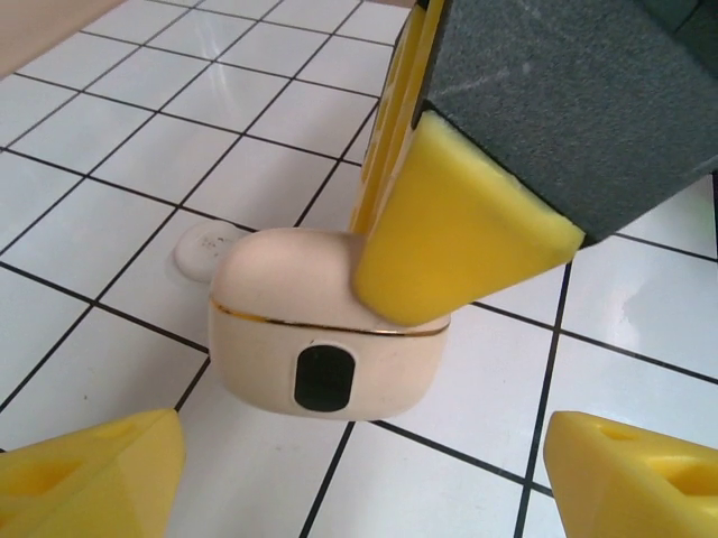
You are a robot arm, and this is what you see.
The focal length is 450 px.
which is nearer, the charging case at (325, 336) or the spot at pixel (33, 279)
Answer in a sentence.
Of the charging case at (325, 336) and the spot at pixel (33, 279), the camera is closer to the charging case at (325, 336).

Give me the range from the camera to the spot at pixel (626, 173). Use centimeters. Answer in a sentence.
The depth of the spot at pixel (626, 173) is 6.7 centimeters.

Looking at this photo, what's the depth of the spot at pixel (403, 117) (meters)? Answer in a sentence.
Seen from the camera, the spot at pixel (403, 117) lies at a depth of 0.084 meters.

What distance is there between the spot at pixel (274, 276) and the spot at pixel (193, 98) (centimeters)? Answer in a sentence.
The distance from the spot at pixel (274, 276) to the spot at pixel (193, 98) is 43.3 centimeters.

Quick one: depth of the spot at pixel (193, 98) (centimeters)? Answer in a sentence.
The spot at pixel (193, 98) sits 45.2 centimeters from the camera.

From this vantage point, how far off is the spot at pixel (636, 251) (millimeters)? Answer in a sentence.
The estimated depth of the spot at pixel (636, 251) from the camera is 324 millimeters.

